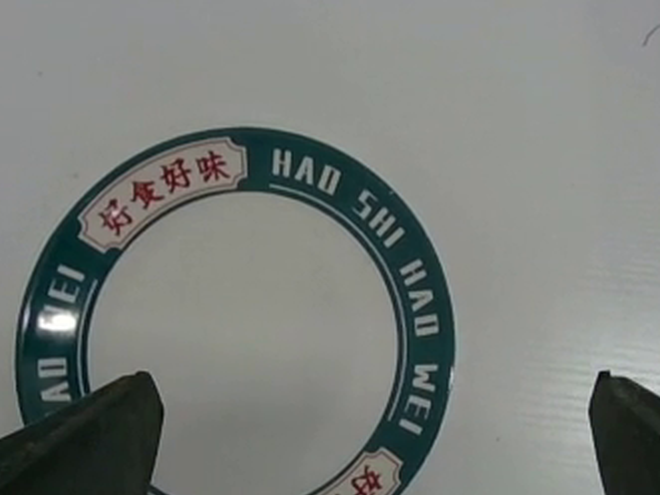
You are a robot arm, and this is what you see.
Question: Depth reading at the spot at (x=46, y=440)? Tell me briefly.
Answer: The spot at (x=46, y=440) lies at roughly 11.0 cm from the camera.

Question: Depth reading at the spot at (x=62, y=494)? Tell me briefly.
Answer: The spot at (x=62, y=494) lies at roughly 11.0 cm from the camera.

Question: Depth reading at the spot at (x=200, y=380)? Tell me briefly.
Answer: The spot at (x=200, y=380) lies at roughly 32.8 cm from the camera.

Question: Depth reading at the spot at (x=188, y=338)? Tell me briefly.
Answer: The spot at (x=188, y=338) lies at roughly 33.2 cm from the camera.

Question: Depth reading at the spot at (x=242, y=204)? Tell me briefly.
Answer: The spot at (x=242, y=204) lies at roughly 33.9 cm from the camera.

Question: Depth reading at the spot at (x=343, y=8)? Tell me briefly.
Answer: The spot at (x=343, y=8) lies at roughly 35.7 cm from the camera.

